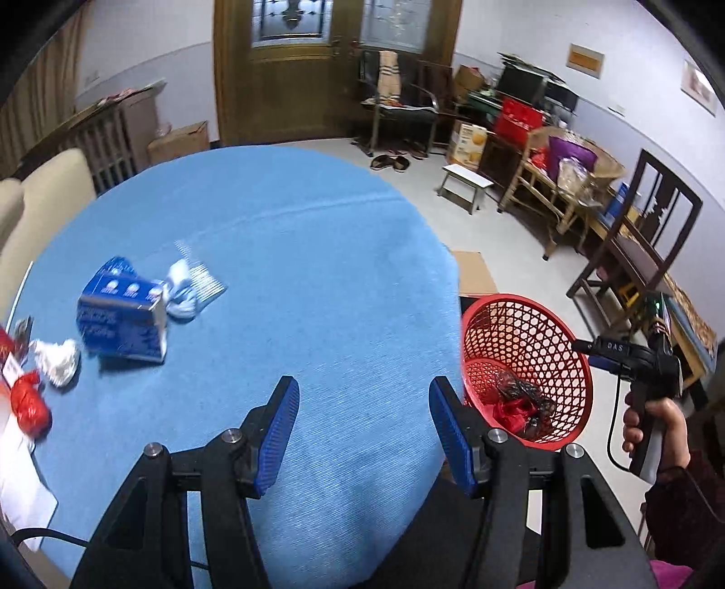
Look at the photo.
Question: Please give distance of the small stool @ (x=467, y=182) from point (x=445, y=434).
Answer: The straight-line distance between the small stool @ (x=467, y=182) and point (x=445, y=434) is 69.7 inches.

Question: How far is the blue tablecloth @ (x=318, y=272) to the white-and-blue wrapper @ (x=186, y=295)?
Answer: A straight line from the blue tablecloth @ (x=318, y=272) to the white-and-blue wrapper @ (x=186, y=295) would be 5.7 inches long.

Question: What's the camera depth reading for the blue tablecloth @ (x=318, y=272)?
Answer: The blue tablecloth @ (x=318, y=272) is at a depth of 11.9 inches.

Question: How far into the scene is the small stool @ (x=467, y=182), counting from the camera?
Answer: The depth at the small stool @ (x=467, y=182) is 59.6 inches.

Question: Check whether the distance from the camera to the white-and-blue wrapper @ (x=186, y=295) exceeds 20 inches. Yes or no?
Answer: No

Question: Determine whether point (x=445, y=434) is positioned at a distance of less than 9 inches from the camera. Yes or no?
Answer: Yes

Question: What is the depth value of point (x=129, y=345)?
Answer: Point (x=129, y=345) is at a depth of 7.4 inches.

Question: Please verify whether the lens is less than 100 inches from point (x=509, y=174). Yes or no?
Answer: Yes

